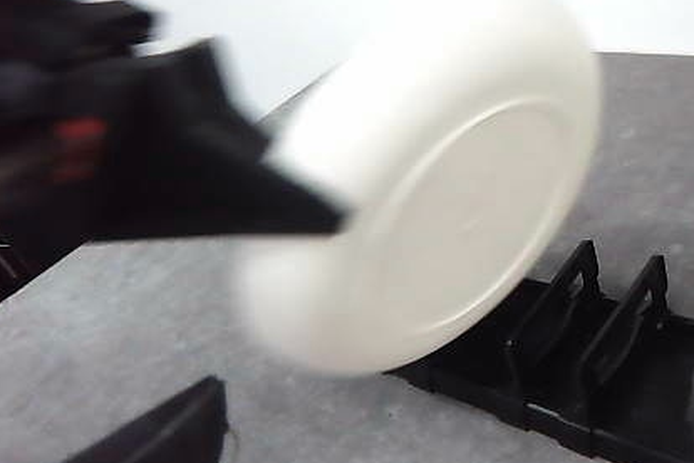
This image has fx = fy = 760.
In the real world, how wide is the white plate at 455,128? Roughly 7.6 inches.
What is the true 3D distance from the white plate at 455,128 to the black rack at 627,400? Roughly 10.2 inches.
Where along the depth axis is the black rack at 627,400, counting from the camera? Roughly 19.0 inches.
